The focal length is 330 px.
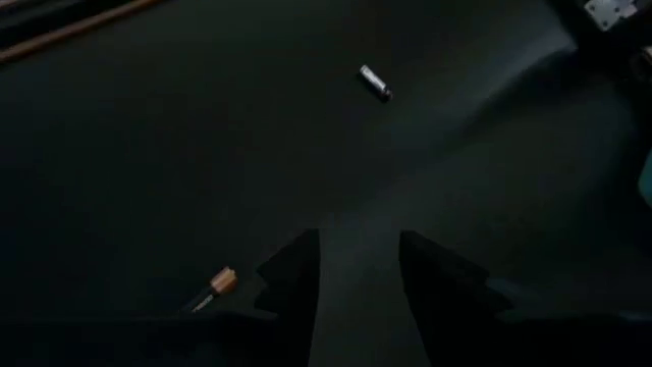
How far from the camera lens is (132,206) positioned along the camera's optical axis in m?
0.252

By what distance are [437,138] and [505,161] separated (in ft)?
0.318

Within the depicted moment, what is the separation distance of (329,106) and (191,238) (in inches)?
7.01

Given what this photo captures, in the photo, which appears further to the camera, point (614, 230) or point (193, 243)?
point (614, 230)

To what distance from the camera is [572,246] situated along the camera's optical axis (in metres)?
0.392

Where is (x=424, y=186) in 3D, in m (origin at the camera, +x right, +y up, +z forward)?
(0.100, 0.001, 0.344)

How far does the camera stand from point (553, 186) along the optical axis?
1.338 ft

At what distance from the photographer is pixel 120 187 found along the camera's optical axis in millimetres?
252

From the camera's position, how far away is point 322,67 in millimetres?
340

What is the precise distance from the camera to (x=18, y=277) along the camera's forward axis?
21.9 centimetres

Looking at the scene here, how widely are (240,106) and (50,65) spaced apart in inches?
5.80

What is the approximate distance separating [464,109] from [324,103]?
176 mm

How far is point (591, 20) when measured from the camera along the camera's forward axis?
499mm

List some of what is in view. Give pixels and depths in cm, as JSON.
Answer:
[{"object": "copper-ended battery", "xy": [212, 289], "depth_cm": 25.2}]

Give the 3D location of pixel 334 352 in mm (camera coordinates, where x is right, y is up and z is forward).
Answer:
(5, -137, 272)

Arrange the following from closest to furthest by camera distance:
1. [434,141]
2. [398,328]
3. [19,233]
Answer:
[19,233] → [398,328] → [434,141]

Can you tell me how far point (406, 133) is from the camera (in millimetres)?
354

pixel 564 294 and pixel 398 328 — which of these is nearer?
pixel 398 328
